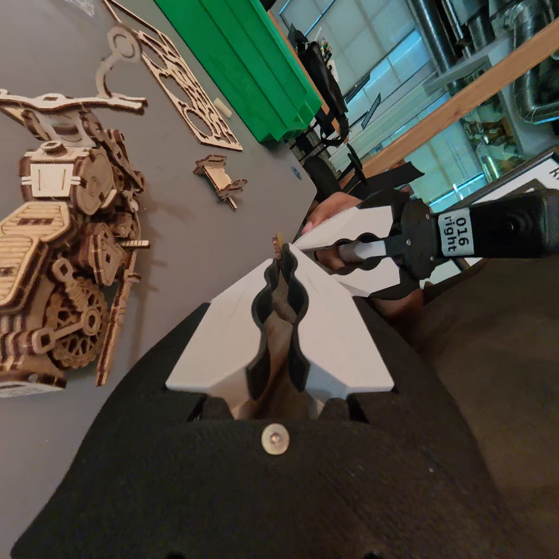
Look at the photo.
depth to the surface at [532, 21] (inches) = 94
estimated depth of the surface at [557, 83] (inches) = 97
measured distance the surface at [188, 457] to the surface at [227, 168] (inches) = 11
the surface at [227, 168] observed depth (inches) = 11
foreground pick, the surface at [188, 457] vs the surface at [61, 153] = surface at [188, 457]
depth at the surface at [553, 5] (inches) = 95
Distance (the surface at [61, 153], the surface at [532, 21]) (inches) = 172
